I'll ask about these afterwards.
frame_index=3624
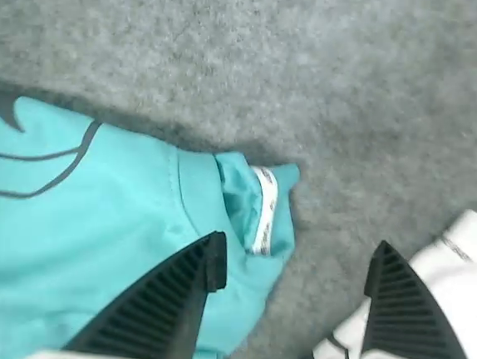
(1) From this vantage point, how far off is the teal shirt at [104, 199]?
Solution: 7.6in
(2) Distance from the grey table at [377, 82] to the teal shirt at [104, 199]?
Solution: 6.0in
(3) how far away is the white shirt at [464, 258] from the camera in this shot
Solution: 8.1in
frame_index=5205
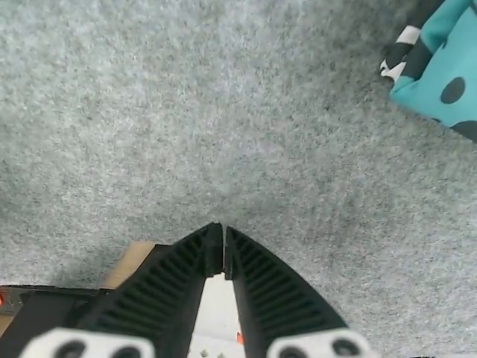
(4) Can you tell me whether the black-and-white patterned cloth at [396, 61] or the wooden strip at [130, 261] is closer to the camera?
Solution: the black-and-white patterned cloth
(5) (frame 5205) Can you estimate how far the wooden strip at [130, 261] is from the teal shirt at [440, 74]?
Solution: 8.6in
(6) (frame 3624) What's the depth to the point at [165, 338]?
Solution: 3.5in
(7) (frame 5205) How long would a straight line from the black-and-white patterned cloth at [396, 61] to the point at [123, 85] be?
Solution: 5.4in
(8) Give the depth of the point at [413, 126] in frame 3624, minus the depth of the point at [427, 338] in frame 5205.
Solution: -2.7in
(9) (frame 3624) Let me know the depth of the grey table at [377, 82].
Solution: 7.7in
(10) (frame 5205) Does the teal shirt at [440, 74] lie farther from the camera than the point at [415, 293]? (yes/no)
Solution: no
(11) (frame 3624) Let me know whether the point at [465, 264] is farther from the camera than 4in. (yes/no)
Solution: yes
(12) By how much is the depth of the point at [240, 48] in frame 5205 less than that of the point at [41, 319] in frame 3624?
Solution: 1.2in
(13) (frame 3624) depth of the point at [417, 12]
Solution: 7.4in
